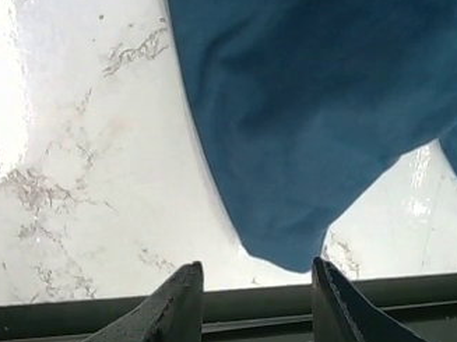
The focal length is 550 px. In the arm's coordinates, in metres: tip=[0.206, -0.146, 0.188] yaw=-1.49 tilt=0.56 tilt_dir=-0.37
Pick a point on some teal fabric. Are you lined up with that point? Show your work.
Teal fabric: pixel (369, 16)
Where the gripper would land: (175, 126)
Gap right in the picture: about 0.096 m
Gap up in the picture: about 0.060 m
Picture right, in the arm's axes = (cos(yaw), sin(yaw)) = (cos(-1.49), sin(-1.49)) = (0.081, -0.997)
Picture up, in the arm's axes = (-sin(yaw), cos(yaw)) = (0.997, 0.081)
Move = gap right * picture right + gap up * picture up = 0.096 * (0.081, -0.997) + 0.060 * (0.997, 0.081) = (0.068, -0.091) m
Goal = tip + move = (0.206, -0.146) + (0.068, -0.091) = (0.274, -0.237) m
Length of the move = sqrt(0.068^2 + (-0.091)^2) = 0.114 m
Lined up (within 0.02 m)? 0.114 >= 0.02, so no
